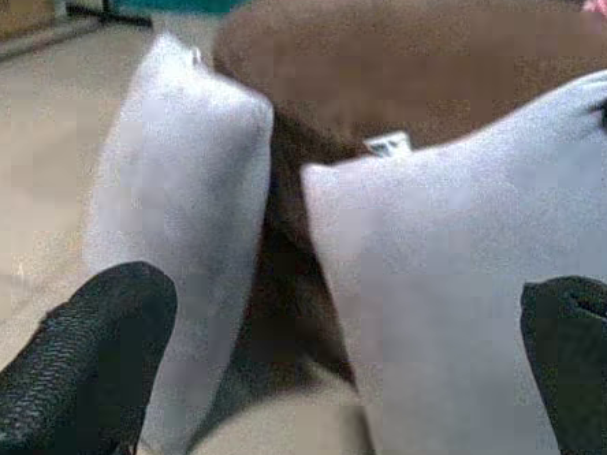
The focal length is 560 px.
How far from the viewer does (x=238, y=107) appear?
45.7 cm

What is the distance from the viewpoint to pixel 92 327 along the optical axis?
0.234 ft

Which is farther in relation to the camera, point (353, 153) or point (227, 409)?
point (227, 409)

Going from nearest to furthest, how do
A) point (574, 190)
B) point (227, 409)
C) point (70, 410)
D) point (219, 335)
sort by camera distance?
point (70, 410)
point (574, 190)
point (219, 335)
point (227, 409)

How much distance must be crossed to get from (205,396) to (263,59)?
1.145 ft

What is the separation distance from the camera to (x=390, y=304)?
0.355 meters

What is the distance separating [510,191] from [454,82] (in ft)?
0.566

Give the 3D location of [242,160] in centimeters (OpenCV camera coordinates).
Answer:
(-5.0, -5.5, 46.7)

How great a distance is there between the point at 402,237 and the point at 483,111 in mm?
140

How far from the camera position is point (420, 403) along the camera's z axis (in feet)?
1.154

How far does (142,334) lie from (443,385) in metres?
0.288

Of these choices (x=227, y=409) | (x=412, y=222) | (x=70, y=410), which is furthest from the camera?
(x=227, y=409)

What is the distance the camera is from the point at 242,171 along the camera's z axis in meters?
0.471

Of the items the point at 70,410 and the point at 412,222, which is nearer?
the point at 70,410

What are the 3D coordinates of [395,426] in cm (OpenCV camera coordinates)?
(6.3, 13.6, 37.3)

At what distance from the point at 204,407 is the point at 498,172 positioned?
41.7cm

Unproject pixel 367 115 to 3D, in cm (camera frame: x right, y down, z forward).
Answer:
(5.3, -9.2, 46.1)

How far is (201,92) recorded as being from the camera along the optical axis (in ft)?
1.564

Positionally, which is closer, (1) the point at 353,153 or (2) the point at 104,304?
(2) the point at 104,304

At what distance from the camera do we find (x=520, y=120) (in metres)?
0.296

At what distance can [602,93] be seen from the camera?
271 mm

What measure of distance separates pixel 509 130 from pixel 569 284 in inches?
8.80

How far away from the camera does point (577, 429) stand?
0.083m
